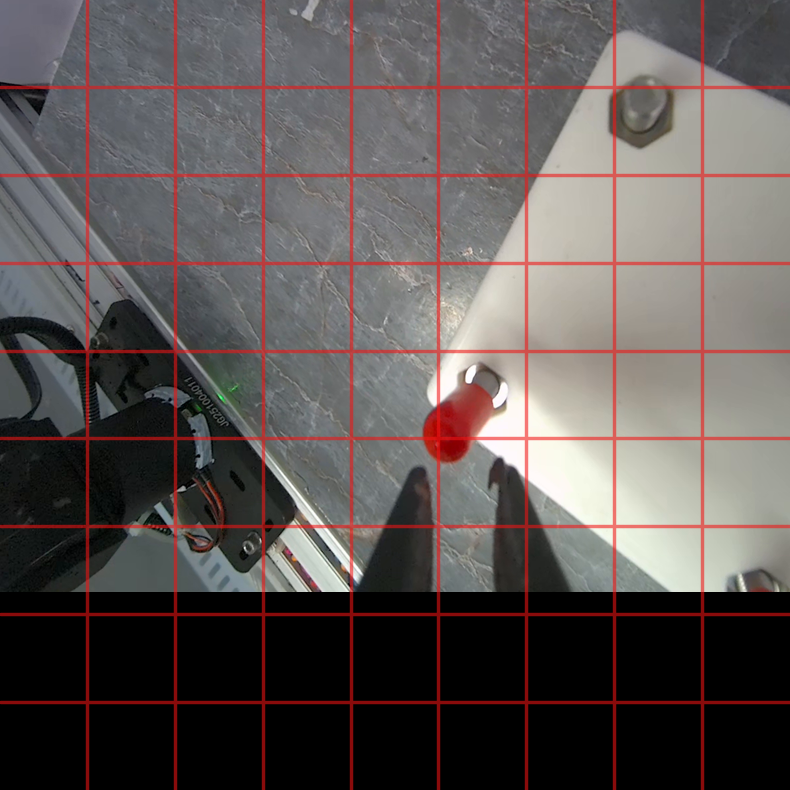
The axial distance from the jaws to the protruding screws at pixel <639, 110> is 4 cm.
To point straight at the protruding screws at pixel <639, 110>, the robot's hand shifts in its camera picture up.
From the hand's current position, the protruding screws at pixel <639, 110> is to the right.
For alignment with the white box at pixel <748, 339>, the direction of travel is right.
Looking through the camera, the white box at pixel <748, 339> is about 10 cm away.
